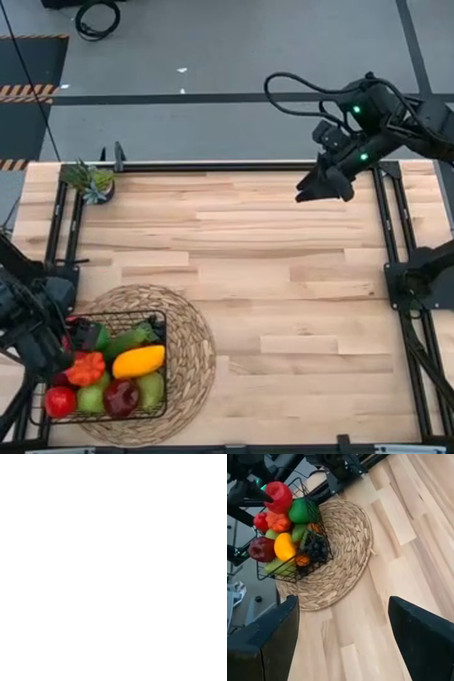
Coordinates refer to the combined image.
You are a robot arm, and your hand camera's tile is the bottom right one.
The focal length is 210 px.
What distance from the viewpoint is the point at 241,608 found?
89.69 inches

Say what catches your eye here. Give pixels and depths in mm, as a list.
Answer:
- apple (277, 494): 528 mm

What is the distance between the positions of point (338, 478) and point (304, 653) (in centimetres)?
55.5

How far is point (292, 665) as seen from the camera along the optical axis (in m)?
0.57

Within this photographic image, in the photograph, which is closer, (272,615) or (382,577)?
(272,615)

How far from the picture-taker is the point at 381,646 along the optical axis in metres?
0.45

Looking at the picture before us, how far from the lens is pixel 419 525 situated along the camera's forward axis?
1.647ft

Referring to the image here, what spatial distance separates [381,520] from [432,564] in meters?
0.19

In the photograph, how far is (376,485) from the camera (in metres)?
0.62

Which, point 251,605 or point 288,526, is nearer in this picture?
point 288,526

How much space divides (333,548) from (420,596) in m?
0.28

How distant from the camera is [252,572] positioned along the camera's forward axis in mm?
2439

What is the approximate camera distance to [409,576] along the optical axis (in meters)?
0.47

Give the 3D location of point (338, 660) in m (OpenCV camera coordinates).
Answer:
(-0.005, 0.227, 0.495)

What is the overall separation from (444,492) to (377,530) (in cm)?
17.8

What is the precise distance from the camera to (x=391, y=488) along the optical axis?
586 mm

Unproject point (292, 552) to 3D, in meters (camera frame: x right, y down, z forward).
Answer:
(-0.124, -0.038, 0.524)

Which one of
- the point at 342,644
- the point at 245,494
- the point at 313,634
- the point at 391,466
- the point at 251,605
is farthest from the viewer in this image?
the point at 251,605
